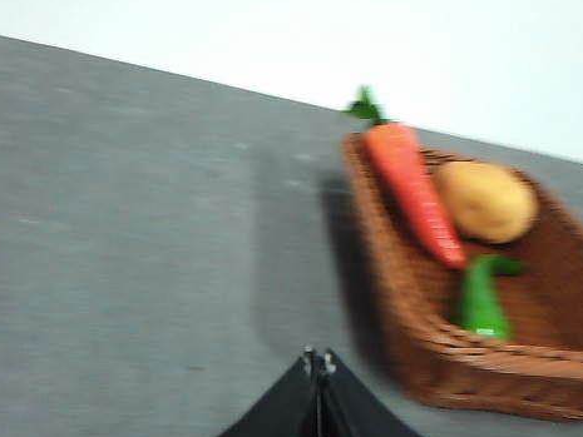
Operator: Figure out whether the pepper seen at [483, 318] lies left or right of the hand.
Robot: right
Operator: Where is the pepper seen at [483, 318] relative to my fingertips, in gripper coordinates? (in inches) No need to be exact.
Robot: right by 4 inches / down by 3 inches / forward by 7 inches
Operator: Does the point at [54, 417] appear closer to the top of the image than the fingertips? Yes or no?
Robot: no
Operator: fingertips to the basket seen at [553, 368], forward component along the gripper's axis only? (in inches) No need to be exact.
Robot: 5 inches
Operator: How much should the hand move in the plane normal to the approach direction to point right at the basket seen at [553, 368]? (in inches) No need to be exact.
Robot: right by 4 inches / down by 3 inches
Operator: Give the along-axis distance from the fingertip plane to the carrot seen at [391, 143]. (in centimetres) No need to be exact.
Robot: 35 centimetres
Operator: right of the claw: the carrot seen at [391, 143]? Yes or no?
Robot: yes
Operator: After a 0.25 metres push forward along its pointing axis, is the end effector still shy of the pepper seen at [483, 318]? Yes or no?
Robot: no
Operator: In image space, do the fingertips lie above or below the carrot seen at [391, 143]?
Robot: below
